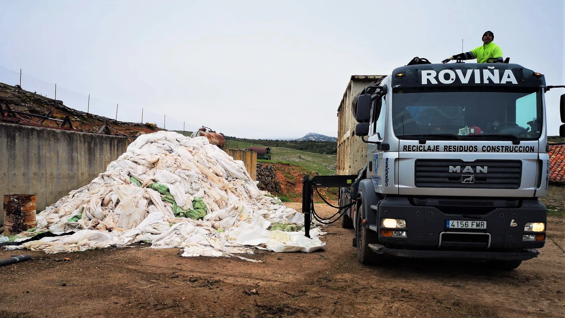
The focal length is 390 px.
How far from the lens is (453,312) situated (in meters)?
4.27

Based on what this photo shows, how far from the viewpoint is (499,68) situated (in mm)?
5551

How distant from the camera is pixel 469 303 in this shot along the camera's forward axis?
15.0 feet

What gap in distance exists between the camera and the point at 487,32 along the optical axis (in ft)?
22.0

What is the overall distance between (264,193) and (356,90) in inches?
202

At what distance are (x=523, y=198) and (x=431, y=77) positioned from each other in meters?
2.09

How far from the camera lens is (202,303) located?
441 centimetres

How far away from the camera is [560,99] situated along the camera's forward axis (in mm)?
5445

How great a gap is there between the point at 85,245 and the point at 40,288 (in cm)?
248

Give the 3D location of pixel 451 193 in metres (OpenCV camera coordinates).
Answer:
(2.28, 0.47, 5.29)

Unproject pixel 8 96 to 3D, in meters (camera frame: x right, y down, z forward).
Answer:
(-16.06, -3.66, 23.05)

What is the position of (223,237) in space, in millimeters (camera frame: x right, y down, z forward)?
(-1235, 1644, 8258)

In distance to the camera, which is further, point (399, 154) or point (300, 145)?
point (300, 145)

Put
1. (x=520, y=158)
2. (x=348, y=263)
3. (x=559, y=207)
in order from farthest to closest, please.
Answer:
(x=559, y=207) > (x=348, y=263) > (x=520, y=158)

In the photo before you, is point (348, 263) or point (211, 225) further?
point (211, 225)

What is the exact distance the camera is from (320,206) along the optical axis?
18.7 m

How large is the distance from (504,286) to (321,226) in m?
6.34

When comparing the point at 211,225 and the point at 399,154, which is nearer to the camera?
the point at 399,154

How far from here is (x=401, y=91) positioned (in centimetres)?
575

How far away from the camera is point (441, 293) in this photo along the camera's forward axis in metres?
4.99

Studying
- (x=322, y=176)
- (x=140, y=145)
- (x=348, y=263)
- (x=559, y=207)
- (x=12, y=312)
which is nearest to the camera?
(x=12, y=312)

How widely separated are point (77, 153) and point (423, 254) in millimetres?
9160

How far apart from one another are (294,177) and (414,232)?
982 inches
